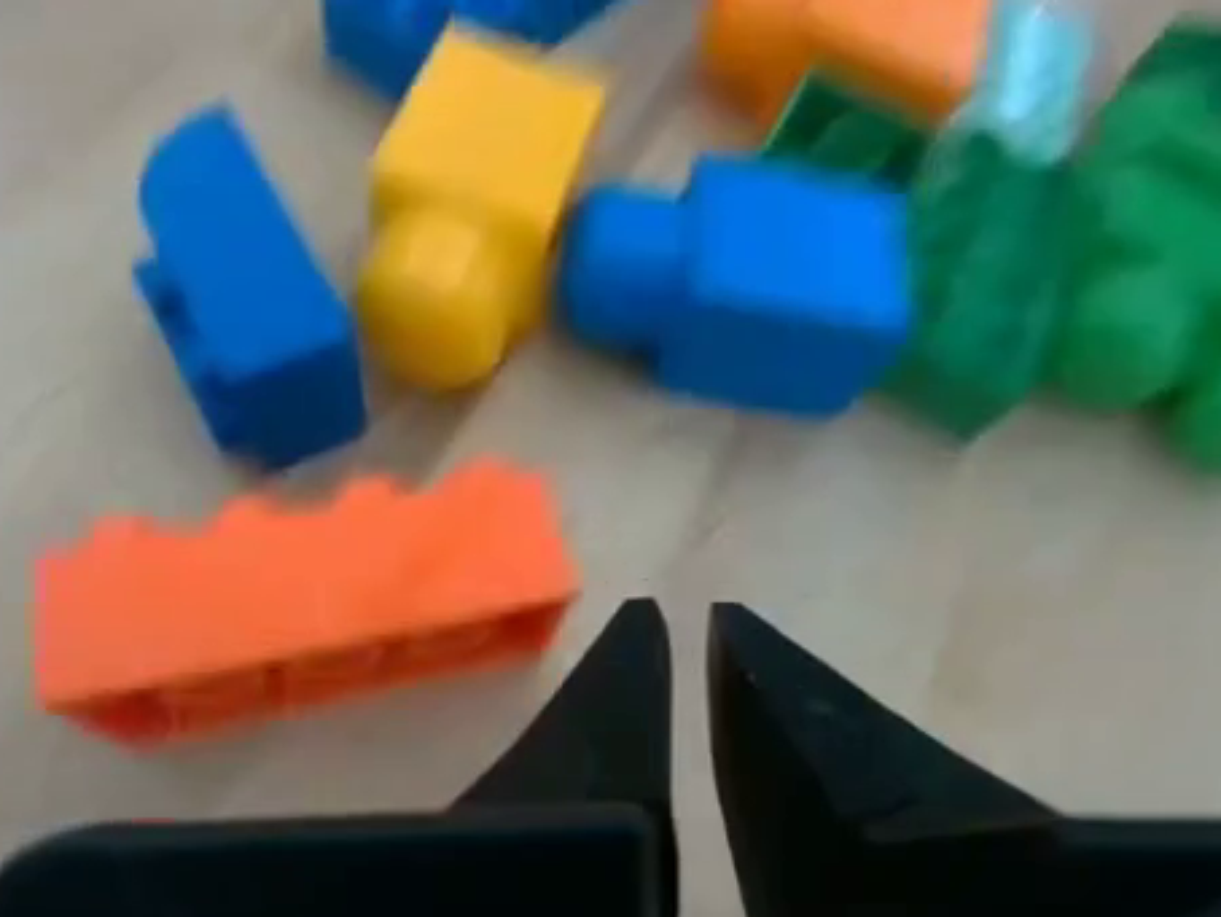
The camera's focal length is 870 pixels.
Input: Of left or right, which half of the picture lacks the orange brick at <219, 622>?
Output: right
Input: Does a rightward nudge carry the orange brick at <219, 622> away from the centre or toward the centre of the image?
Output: toward the centre
